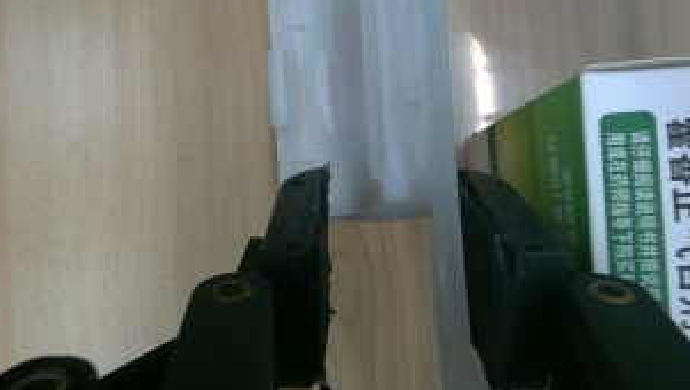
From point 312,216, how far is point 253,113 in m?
0.101

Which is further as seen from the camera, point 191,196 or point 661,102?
point 191,196

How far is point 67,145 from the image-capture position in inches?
7.12

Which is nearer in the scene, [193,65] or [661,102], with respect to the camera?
[661,102]

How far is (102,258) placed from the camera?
0.590 ft

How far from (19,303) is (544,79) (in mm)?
204

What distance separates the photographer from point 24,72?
0.596 feet

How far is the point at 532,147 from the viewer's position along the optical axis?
8.9 cm

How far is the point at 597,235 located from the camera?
8.1 centimetres

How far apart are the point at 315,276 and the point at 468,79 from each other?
0.396ft

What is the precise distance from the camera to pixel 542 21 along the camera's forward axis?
172 millimetres

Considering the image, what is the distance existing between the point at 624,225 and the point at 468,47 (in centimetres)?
11.0

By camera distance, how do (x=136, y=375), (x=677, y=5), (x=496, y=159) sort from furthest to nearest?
(x=677, y=5), (x=496, y=159), (x=136, y=375)

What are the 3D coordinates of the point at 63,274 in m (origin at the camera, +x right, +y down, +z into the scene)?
(-0.102, 0.028, 0.181)

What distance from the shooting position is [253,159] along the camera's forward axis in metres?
0.178

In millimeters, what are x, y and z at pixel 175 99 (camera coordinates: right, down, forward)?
(-61, -34, 179)

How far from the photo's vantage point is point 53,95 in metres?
0.181

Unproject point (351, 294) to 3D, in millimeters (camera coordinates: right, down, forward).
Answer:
(2, 35, 175)

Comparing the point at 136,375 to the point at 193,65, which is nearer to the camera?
the point at 136,375

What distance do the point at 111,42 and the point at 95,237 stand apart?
0.071 meters

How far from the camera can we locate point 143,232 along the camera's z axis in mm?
179

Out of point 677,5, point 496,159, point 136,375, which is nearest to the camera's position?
point 136,375
